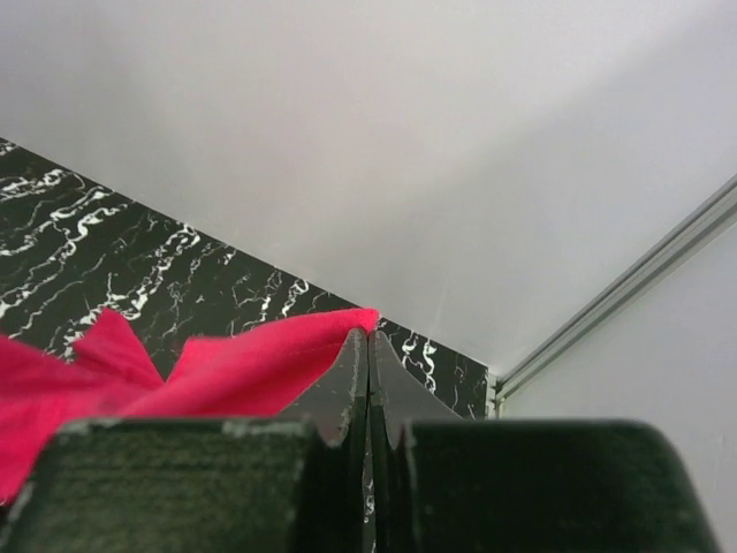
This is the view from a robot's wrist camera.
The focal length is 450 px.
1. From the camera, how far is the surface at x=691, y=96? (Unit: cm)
47.5 centimetres.
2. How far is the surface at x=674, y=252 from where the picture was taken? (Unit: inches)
22.5 inches.
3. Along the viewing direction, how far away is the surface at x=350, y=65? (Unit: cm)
54.2 centimetres.
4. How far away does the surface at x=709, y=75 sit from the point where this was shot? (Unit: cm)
46.0 centimetres.
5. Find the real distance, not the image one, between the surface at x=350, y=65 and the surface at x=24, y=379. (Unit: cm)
45.7 centimetres.
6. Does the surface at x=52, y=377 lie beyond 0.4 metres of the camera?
No.
